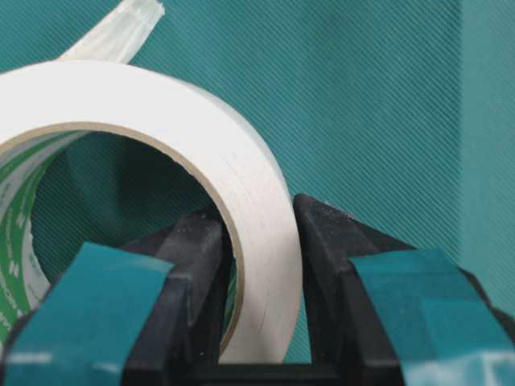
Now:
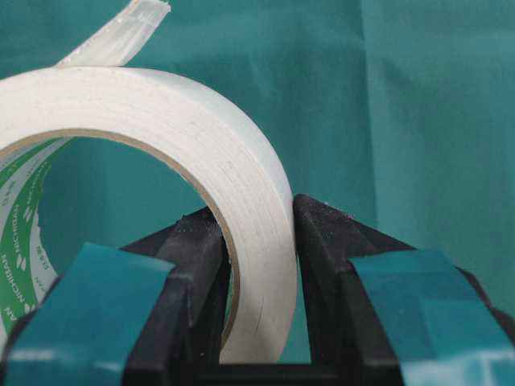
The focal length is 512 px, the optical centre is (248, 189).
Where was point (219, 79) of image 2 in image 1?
out of view
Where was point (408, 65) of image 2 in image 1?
out of view
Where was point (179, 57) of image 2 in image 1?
out of view
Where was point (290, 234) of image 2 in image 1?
moved
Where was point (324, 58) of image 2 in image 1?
out of view
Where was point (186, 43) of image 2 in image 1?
out of view
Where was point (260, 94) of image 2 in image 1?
out of view
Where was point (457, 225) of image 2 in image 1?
out of view
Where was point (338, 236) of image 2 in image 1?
on the gripper
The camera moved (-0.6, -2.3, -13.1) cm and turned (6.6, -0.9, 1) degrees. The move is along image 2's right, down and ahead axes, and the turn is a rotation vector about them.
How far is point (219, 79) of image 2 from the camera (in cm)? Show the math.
Match in image 1: out of view, so can't triangulate
Depth by eye ≈ 32.2 cm
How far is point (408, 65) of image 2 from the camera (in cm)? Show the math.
Match in image 1: out of view, so can't triangulate
Depth by eye ≈ 32.0 cm
